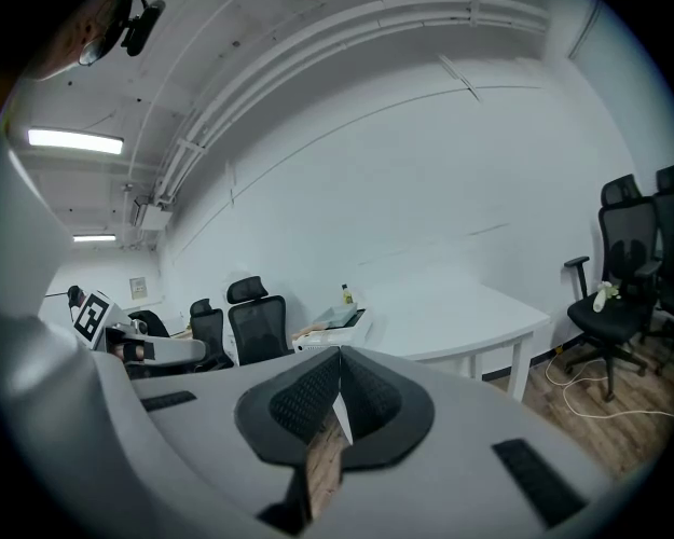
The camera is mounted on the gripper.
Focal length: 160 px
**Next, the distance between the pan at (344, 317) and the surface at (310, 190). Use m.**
1.09

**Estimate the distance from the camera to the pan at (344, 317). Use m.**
0.67

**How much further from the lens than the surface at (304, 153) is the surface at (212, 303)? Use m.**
0.91

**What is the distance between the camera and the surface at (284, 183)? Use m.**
1.39

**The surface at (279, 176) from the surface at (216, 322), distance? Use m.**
1.72

